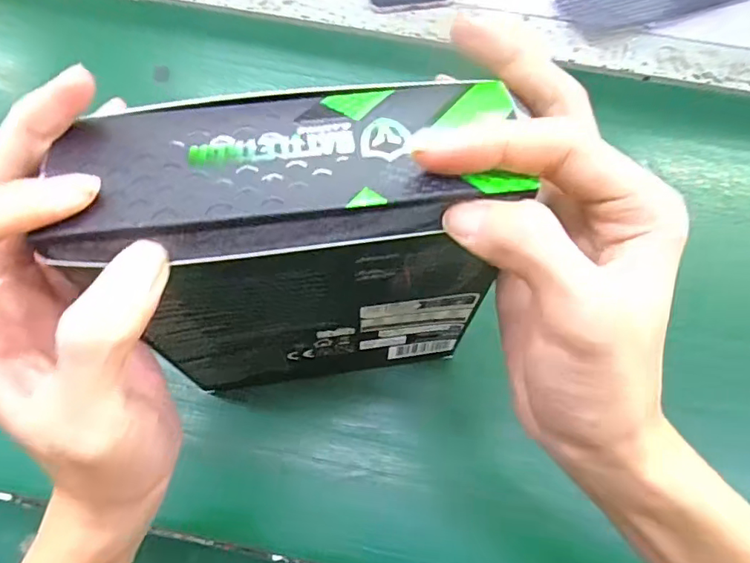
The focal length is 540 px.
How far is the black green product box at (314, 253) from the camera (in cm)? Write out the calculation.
Endpoints: (35, 253), (538, 189)
Actual size ≈ 23.6 cm
Apparent size = √((538 - 35)² + (253 - 189)²) = 507 px
Depth = focal length · actual size / apparent size = 540 · 23.6 / 507 = 25.1 cm
